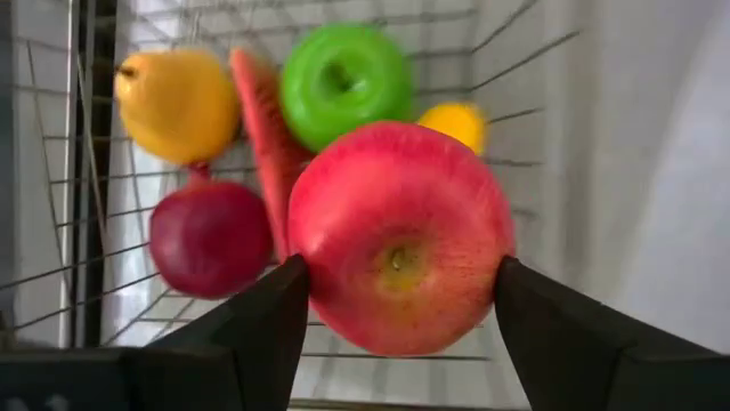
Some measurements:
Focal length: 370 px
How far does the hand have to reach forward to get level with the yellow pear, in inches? 5.1 inches.
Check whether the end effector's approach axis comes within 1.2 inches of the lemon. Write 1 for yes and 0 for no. 0
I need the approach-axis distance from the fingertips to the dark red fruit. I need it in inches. 3.9 inches.
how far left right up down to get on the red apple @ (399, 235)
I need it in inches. 0.1 inches to the left, 0.6 inches up.
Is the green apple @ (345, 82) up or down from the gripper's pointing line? Up.
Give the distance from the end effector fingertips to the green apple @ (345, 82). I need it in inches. 4.9 inches.
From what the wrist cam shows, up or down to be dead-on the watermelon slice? Up.
